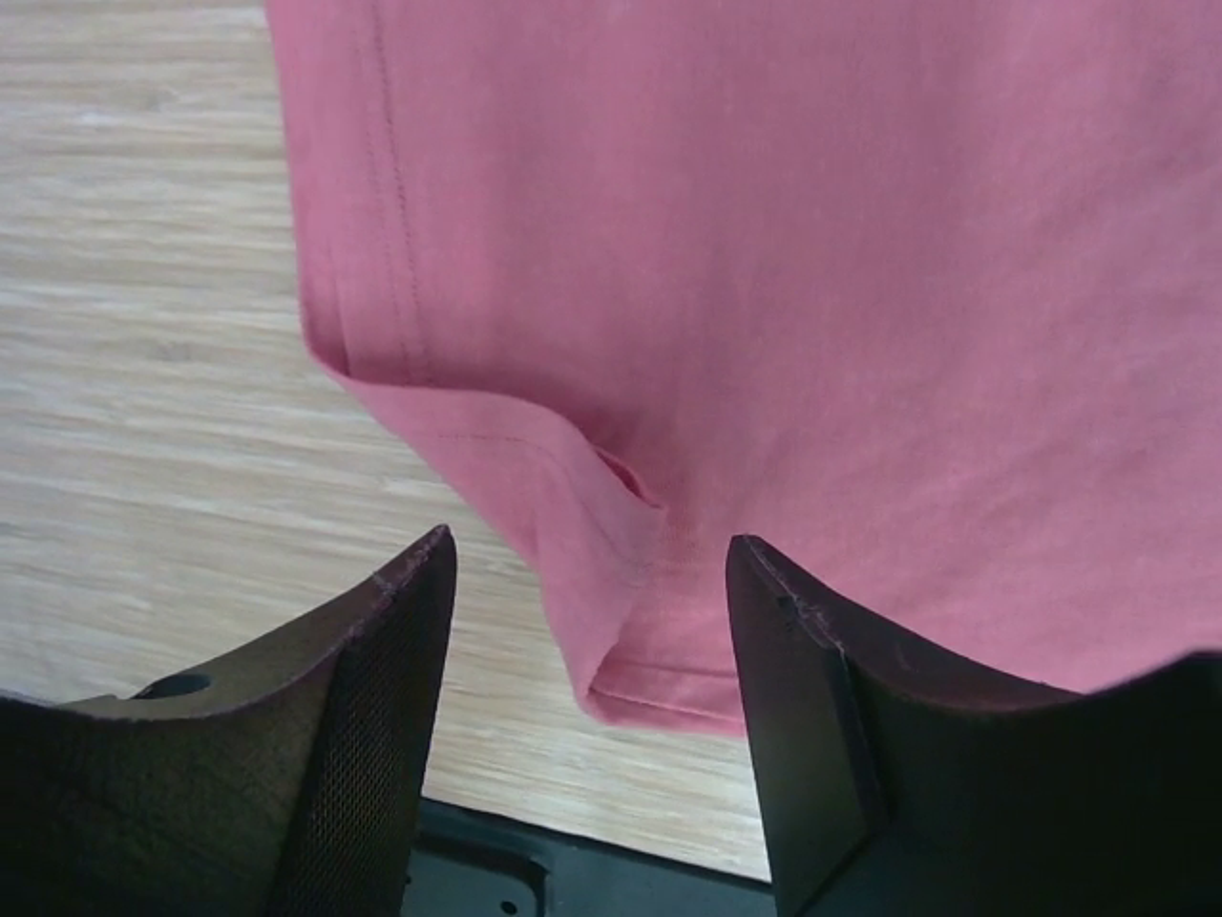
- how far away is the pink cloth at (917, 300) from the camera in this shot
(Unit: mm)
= 162
